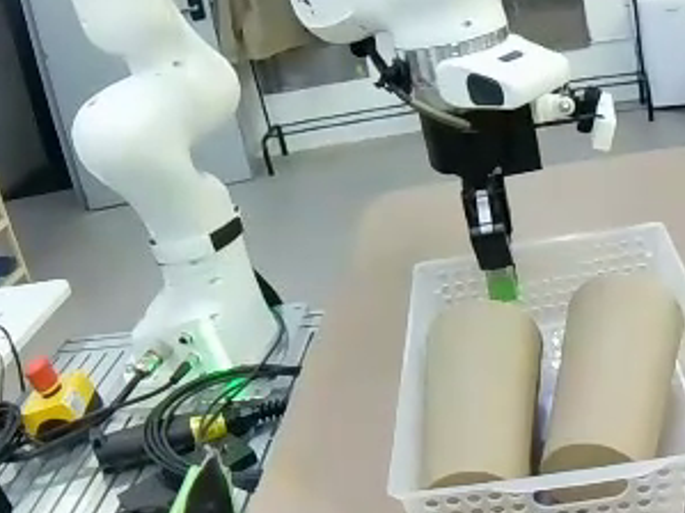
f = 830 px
The surface at (679, 136) is at a depth of 3.5m.
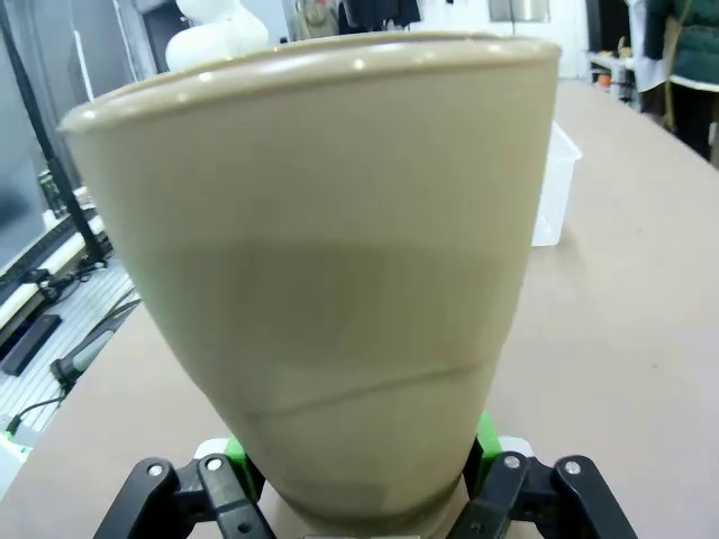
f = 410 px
The surface at (167, 417) is at a depth of 0.2m.
